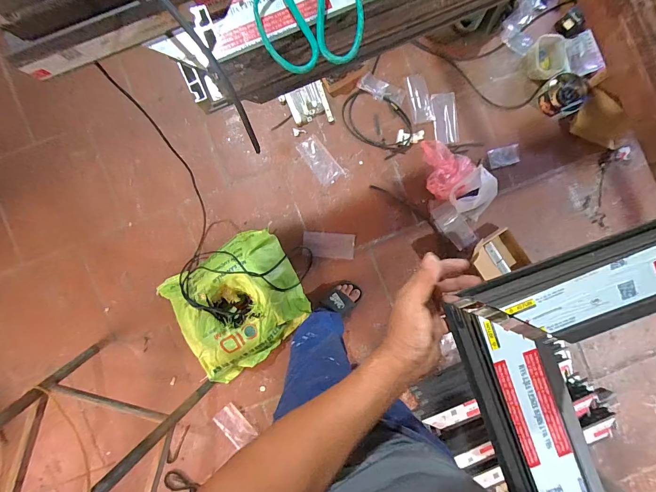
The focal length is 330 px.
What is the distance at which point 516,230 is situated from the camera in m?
1.261

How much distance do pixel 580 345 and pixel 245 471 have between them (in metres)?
1.400

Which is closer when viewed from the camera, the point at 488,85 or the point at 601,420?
the point at 601,420

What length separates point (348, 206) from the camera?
1.224m

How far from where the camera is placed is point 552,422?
35.8 cm

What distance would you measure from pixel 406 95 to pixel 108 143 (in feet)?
3.715

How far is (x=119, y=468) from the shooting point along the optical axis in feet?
2.443

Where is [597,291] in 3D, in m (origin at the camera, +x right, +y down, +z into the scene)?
(0.296, 0.050, 0.360)

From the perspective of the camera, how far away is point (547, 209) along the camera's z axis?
49.47 inches

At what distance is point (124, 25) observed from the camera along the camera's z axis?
1.201 feet

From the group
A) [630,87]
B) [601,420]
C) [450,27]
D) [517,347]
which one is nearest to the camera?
[517,347]

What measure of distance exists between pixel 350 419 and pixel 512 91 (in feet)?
4.614

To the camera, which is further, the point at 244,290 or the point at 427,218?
the point at 427,218

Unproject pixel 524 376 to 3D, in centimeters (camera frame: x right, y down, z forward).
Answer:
(21.4, 14.2, 35.7)

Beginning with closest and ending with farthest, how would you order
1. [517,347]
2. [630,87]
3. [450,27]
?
[517,347]
[630,87]
[450,27]

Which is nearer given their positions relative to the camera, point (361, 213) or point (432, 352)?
point (432, 352)

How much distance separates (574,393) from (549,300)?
0.981 m

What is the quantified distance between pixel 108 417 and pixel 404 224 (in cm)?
125.4

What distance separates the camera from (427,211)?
1228 millimetres

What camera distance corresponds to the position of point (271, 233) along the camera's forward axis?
3.906ft

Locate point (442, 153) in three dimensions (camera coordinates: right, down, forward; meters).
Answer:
(0.400, -0.322, 1.145)

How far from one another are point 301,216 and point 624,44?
943mm

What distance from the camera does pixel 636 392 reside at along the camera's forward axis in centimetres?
130.0
